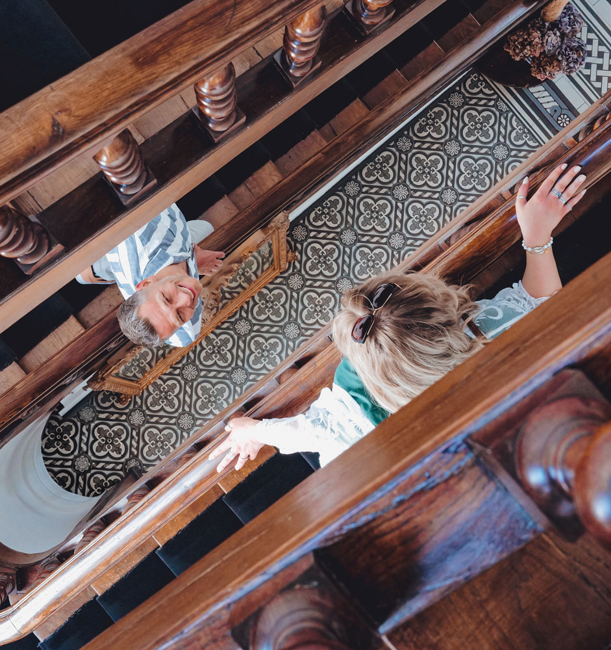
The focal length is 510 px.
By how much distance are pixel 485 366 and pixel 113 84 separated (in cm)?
72

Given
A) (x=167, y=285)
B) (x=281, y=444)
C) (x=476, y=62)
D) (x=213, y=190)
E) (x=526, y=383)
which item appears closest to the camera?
(x=526, y=383)

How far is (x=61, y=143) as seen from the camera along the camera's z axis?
0.80 meters

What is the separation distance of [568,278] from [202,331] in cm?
166

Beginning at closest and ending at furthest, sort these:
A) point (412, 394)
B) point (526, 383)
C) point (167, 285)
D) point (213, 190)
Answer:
point (526, 383)
point (412, 394)
point (167, 285)
point (213, 190)

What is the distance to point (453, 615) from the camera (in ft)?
1.59

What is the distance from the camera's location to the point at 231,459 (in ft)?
5.16

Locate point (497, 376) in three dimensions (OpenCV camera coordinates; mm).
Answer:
(165, 44, 440)

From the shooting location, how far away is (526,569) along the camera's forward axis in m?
0.49

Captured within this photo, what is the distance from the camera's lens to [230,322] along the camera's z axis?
265 centimetres

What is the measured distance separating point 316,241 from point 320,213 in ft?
0.51

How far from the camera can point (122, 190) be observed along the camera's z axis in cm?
119

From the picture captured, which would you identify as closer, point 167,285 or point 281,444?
point 281,444

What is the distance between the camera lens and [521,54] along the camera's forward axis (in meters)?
2.65

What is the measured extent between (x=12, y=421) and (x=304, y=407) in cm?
99

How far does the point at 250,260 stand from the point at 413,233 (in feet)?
2.83

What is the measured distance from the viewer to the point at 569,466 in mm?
391

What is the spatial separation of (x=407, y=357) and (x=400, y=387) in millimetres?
66

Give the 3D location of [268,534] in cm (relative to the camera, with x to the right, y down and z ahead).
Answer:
(-3, 19, 47)

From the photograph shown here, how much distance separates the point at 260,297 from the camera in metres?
2.66

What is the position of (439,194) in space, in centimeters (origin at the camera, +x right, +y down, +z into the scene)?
(71, -69, 271)

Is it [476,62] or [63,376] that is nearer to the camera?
[63,376]
